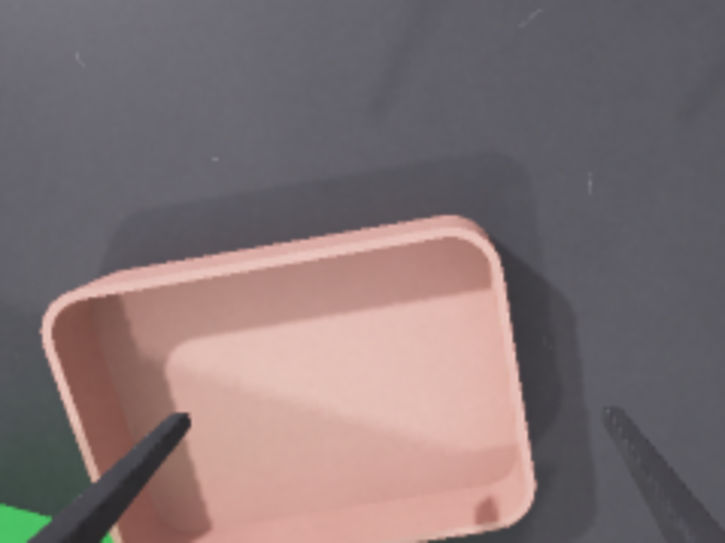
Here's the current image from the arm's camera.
### Who's closer to the camera, pixel [535, 456] or pixel [717, 89]?
pixel [717, 89]

### Seen from the camera, which is farther off, pixel [7, 423] or pixel [684, 362]?
pixel [7, 423]

### How far into the scene is the tray at pixel [301, 395], counting from the camera (millimeters)?
224 mm

### Estimate the real-world distance between pixel [7, 423] and the tray at pixel [301, 395]. Measure in millimeters.
110 mm

### dist pixel [535, 456] to pixel [717, 89] (millimeters)?
146 mm

